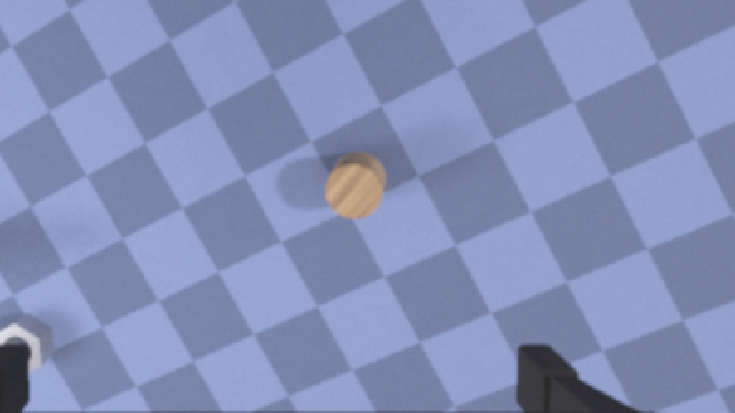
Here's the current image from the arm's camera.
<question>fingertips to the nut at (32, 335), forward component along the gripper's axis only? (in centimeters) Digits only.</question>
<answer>20.4</answer>
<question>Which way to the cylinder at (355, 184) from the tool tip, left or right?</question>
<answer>right</answer>
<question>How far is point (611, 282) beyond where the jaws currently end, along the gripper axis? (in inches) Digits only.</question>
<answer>6.2</answer>
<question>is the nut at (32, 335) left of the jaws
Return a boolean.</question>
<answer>true</answer>
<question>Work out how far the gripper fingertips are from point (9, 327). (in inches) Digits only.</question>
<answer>9.9</answer>
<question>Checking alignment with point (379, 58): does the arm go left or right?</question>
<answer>right</answer>
